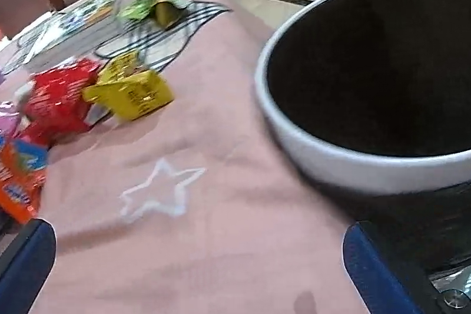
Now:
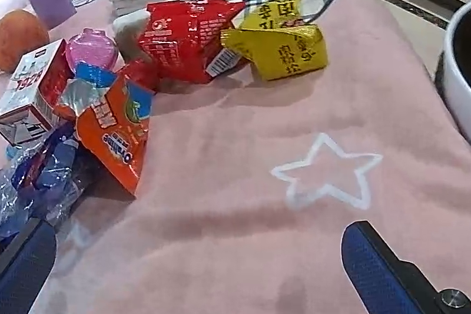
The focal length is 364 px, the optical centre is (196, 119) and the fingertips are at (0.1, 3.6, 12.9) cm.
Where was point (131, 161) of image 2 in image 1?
[30, 202]
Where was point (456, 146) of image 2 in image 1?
[257, 153]
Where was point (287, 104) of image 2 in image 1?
[137, 139]
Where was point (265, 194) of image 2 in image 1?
[111, 214]
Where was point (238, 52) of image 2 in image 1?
[101, 103]
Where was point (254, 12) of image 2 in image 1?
[109, 67]
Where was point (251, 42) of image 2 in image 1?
[107, 94]
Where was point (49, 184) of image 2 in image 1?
out of view
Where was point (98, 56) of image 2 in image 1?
[4, 123]
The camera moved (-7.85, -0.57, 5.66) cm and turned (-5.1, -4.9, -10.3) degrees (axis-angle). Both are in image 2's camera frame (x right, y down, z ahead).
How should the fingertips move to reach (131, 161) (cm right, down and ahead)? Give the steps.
Same point in image 1: (30, 202)
Lens distortion: too large to triangulate
Depth by eye: about 22.2 cm
Right of the camera = (x - centre x) * depth / focal length = (131 - 196) * 22.2 / 364 = -4.0 cm
Down from the camera = (y - centre y) * depth / focal length = (161 - 119) * 22.2 / 364 = 2.6 cm
Offset = (right, down, depth) - fingertips = (-4.0, 2.6, 22.2) - (0.1, 3.6, 12.9) = (-4.1, -1.0, 9.3) cm
If I closed now, would that point be between the fingertips? no
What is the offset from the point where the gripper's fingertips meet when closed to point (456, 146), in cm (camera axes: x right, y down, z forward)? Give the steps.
Same point in image 1: (257, 153)
Lens distortion: too large to triangulate
Depth by eye: about 14.7 cm
Right of the camera: about 13.0 cm
Down from the camera: about 1.4 cm
Offset = (right, down, depth) - fingertips = (13.0, 1.4, 14.7) - (0.1, 3.6, 12.9) = (12.9, -2.2, 1.8) cm
If I closed now, would that point be between the fingertips? no
